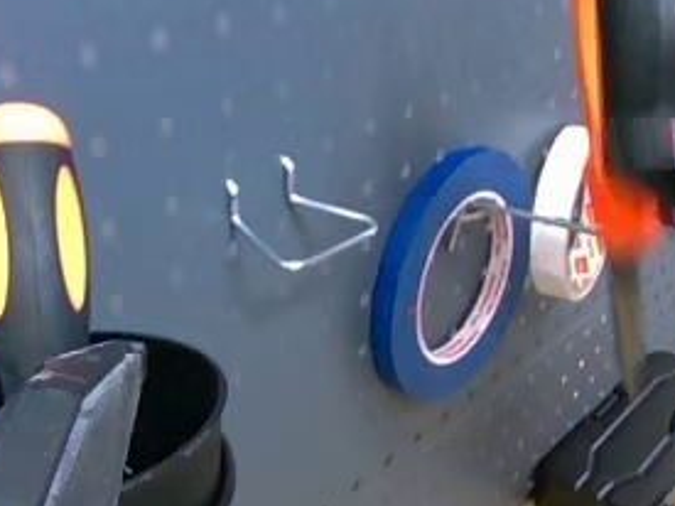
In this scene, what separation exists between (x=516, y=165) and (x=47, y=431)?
372mm

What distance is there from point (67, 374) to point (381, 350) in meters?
0.295

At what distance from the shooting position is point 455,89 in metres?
0.414

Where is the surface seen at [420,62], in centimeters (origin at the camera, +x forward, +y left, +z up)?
(39.2, -3.2, 7.4)

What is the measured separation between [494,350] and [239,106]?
21.0 centimetres

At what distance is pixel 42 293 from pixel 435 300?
9.93 inches

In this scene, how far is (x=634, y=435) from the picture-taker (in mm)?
629

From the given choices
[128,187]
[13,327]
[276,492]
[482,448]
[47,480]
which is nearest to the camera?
[47,480]

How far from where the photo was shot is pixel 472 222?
1.439ft

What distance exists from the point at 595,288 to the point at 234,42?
35.2cm

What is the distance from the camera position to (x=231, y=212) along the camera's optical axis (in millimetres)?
325

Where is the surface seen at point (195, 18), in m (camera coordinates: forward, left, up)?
(0.300, 0.043, 0.069)

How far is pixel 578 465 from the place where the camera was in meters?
0.605

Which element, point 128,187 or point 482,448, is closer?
point 128,187

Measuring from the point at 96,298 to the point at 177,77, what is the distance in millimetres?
71

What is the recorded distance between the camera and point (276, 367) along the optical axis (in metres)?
0.360

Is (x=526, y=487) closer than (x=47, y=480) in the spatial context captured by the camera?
No

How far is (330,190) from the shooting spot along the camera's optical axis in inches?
14.32

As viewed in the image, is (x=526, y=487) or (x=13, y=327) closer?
(x=13, y=327)

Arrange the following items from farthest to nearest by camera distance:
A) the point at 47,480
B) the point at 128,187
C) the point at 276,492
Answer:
the point at 276,492 > the point at 128,187 > the point at 47,480

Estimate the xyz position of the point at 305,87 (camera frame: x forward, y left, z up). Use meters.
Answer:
(0.343, 0.011, 0.056)

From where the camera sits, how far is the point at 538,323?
0.541 metres

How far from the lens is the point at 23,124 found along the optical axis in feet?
0.671
